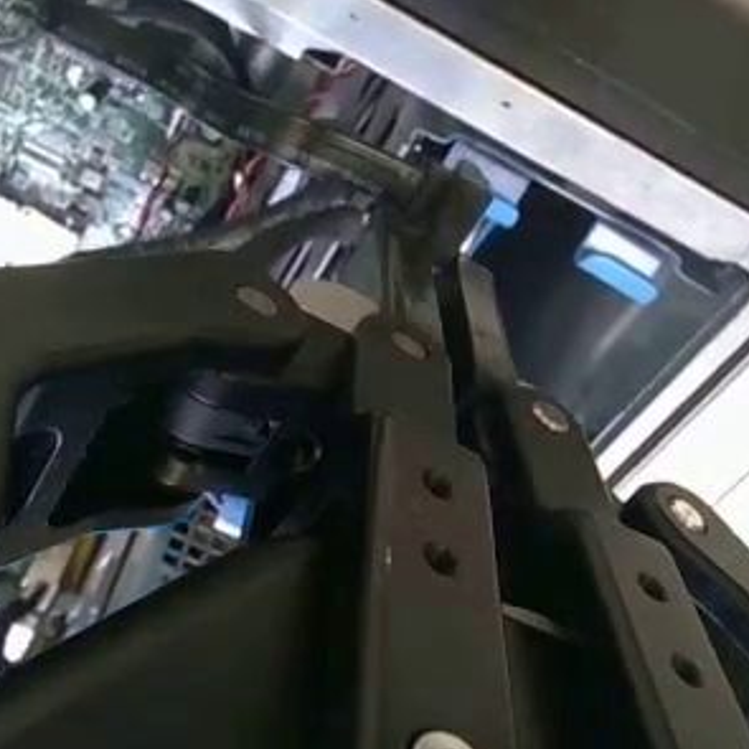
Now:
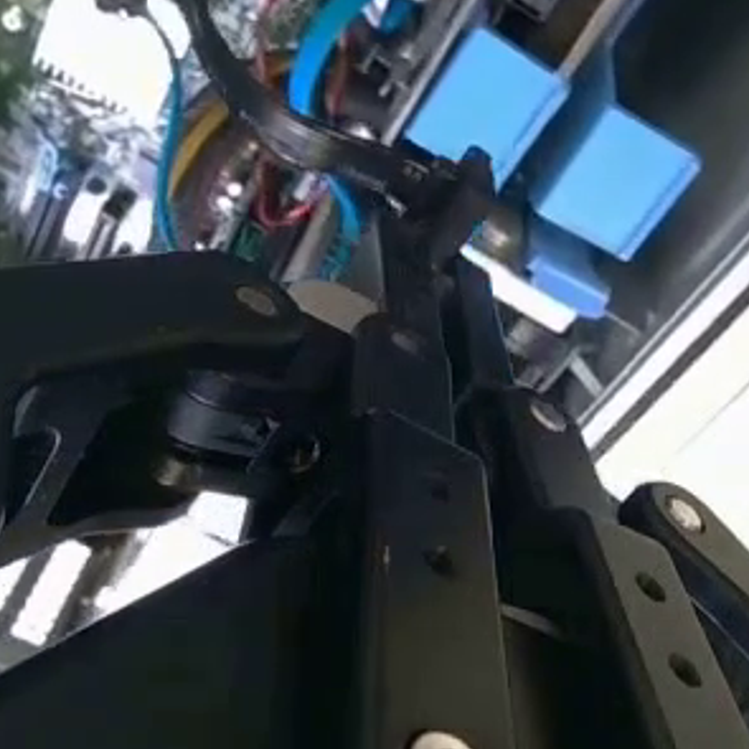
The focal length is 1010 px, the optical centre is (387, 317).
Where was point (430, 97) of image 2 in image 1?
hidden
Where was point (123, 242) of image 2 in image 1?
hidden
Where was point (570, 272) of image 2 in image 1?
hidden
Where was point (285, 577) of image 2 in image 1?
on the gripper
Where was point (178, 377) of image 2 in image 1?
on the gripper
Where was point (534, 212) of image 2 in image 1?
hidden
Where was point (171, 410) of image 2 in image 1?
on the gripper
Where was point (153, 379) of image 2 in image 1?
on the gripper
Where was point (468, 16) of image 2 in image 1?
hidden
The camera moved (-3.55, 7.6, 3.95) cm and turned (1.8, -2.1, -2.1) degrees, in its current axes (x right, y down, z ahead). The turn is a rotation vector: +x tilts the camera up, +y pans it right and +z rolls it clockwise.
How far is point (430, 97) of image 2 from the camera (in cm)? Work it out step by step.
Same point in image 1: hidden, so can't triangulate
Estimated depth ≈ 19.2 cm
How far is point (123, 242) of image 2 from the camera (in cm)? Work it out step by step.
Same point in image 1: hidden, so can't triangulate
Estimated depth ≈ 37.7 cm
